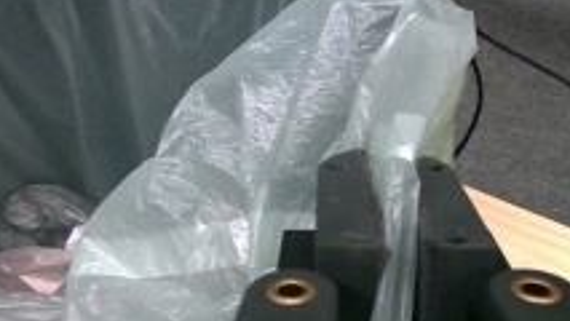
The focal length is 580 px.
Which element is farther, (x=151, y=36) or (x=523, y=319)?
(x=151, y=36)

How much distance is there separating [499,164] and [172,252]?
1.156m

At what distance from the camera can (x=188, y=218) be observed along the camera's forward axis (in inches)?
5.24

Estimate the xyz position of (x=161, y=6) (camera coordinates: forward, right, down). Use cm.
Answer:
(23.8, -4.9, -6.2)

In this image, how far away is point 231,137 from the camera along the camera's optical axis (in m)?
0.147

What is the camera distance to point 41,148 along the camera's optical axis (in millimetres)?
284

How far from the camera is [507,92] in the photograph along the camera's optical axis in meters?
1.287

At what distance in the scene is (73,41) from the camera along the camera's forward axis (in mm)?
257

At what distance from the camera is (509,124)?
123.9 cm

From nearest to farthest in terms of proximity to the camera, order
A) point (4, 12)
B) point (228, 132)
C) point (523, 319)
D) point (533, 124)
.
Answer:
point (523, 319), point (228, 132), point (4, 12), point (533, 124)

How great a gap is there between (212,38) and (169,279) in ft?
0.453

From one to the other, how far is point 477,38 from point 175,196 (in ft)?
4.522

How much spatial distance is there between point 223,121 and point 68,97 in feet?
0.484

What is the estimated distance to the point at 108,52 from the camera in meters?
0.259

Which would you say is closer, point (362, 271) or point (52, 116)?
point (362, 271)

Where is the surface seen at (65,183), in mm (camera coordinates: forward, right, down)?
(303, -111, 12)

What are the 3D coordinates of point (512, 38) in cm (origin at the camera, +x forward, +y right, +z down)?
(138.1, 55.7, -29.8)

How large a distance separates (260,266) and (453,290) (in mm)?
48

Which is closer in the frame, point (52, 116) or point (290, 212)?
point (290, 212)

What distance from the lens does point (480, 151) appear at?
3.954ft

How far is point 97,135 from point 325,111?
0.595 ft

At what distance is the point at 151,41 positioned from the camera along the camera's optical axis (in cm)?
24.9

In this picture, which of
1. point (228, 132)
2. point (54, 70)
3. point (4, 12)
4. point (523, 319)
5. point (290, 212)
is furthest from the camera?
point (54, 70)
